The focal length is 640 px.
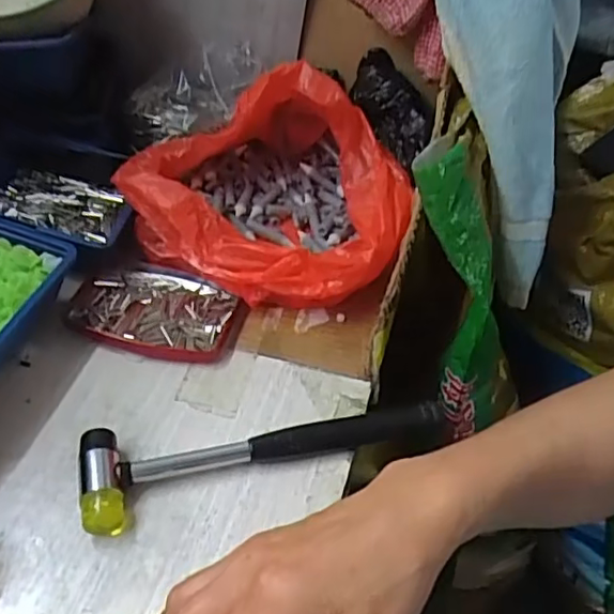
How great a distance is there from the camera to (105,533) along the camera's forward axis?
36.8cm

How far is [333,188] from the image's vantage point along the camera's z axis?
1.981 ft

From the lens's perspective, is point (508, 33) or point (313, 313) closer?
point (508, 33)

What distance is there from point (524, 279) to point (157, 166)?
318 mm

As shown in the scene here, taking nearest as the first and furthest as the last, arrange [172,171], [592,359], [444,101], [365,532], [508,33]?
[365,532] < [508,33] < [444,101] < [172,171] < [592,359]

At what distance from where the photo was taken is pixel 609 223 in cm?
50.7

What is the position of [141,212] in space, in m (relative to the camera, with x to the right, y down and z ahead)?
(-0.130, -0.074, 0.505)

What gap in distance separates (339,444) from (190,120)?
34.6 centimetres

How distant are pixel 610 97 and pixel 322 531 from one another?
604 mm

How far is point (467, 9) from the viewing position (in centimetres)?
42.9

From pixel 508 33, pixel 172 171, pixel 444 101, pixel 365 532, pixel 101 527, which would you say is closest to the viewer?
pixel 365 532

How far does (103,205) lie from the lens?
21.34 inches

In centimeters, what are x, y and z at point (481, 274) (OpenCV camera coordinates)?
(12.4, -2.3, 45.5)

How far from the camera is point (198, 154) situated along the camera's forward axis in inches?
21.55

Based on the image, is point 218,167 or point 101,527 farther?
point 218,167

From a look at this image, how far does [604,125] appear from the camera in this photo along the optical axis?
2.196 ft

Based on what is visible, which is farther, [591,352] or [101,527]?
[591,352]

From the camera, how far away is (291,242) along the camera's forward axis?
1.843 feet

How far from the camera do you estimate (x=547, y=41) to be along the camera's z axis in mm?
411

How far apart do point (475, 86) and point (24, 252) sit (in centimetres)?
34.2

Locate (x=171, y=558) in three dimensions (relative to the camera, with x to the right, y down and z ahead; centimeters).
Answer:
(-7.7, 14.3, 36.5)

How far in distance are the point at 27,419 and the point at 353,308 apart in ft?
0.81

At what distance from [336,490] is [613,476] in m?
0.16
